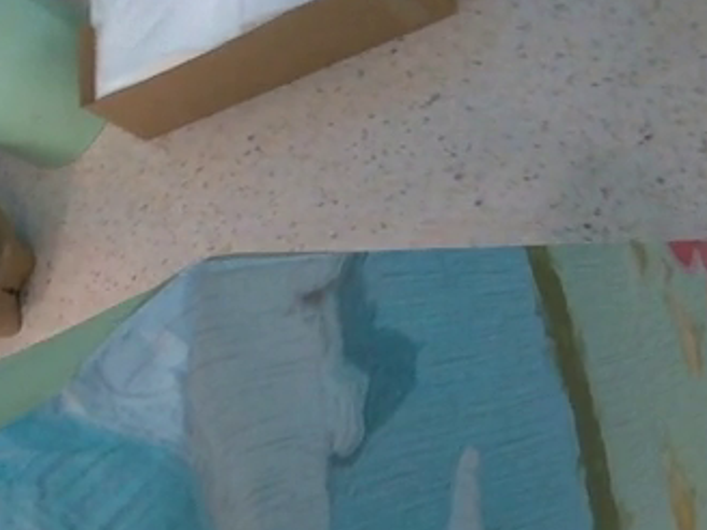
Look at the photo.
Query: Answer this for the image: the surface at (438, 108) closer to the camera than the surface at (31, 298)?
Result: yes
Query: What's nearer the camera in this picture, the surface at (324, 449) or the surface at (445, 375)?
Result: the surface at (324, 449)
Query: What is the distance between the camera and the surface at (156, 270)? Roughly is fine.
Result: 50 cm
Query: For this image, determine the depth of the surface at (14, 498). Roughly is fine.
Result: 6 cm
Query: What's the distance from my viewpoint to the surface at (167, 29)? Roughly is fine.
Result: 47 cm
Query: how far apart the surface at (14, 498) and the surface at (156, 270)
Roughly is fine.
Result: 45 cm
